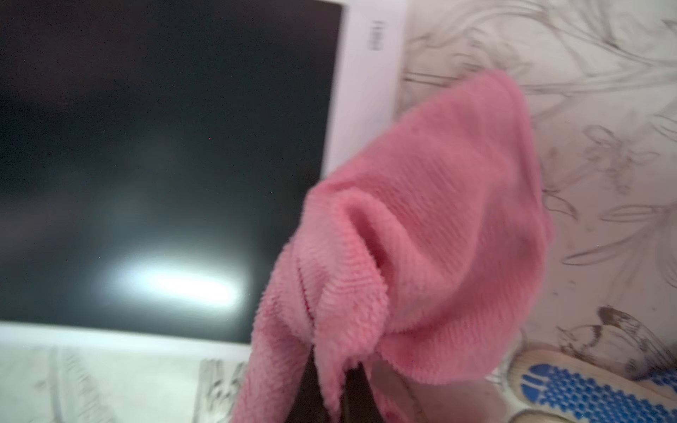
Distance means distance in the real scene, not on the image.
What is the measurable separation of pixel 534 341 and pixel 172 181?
190 mm

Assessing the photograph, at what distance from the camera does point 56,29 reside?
0.090 meters

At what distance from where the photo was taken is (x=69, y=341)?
0.326 ft

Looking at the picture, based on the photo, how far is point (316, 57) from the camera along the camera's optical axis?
0.101 metres

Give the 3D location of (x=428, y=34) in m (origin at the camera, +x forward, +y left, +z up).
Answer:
(0.107, -0.043, 0.073)

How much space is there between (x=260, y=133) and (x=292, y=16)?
1.86 inches

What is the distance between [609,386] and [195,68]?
0.792 feet

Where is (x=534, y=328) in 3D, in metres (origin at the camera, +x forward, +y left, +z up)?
(0.125, -0.106, -0.059)

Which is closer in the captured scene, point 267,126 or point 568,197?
point 267,126

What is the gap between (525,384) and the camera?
12.2 centimetres

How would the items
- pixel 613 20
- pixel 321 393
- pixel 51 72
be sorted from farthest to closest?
pixel 613 20 → pixel 51 72 → pixel 321 393

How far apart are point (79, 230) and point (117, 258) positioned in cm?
1.7

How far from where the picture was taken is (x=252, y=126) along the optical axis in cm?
10.1

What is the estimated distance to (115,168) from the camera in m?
0.096

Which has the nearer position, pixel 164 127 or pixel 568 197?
pixel 164 127

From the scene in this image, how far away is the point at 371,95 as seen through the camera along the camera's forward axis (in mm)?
106

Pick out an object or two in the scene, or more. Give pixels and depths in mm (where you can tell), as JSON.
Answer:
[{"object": "pink cloth", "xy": [421, 237]}, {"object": "blue-bristled brush", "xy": [586, 392], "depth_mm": 123}, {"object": "tablet", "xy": [164, 146], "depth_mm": 97}]

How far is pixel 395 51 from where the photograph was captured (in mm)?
106
